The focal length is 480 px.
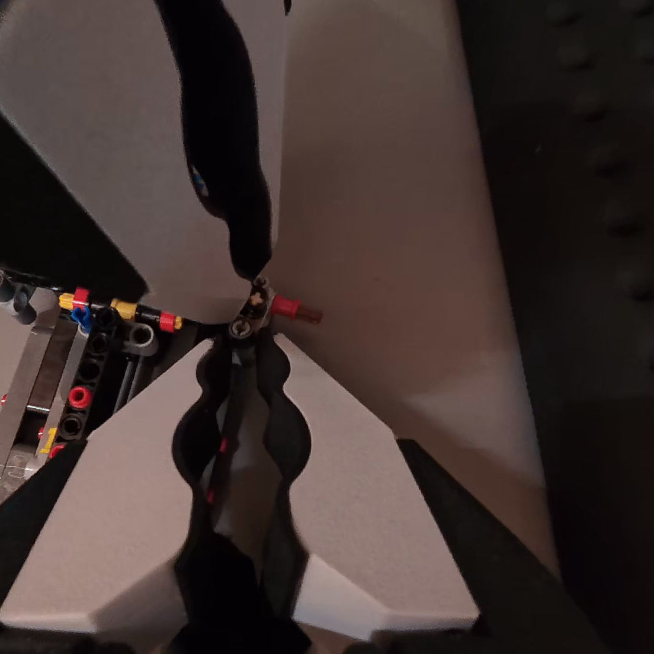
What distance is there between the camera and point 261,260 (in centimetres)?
12.6

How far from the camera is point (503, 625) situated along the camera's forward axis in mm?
63

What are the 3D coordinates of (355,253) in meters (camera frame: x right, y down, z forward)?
(0.007, -0.024, 0.181)

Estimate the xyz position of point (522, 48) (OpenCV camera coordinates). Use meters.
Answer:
(0.063, -0.093, 0.197)

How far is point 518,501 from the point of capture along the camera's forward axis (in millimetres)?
146

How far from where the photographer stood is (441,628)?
0.062m

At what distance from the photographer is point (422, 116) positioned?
209mm

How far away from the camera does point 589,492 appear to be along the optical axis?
5.31 inches

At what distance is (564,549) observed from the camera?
136 millimetres

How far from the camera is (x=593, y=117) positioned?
0.599ft

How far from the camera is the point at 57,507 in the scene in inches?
2.74

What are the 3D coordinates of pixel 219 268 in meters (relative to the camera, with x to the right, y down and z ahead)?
(-0.023, -0.011, 0.099)
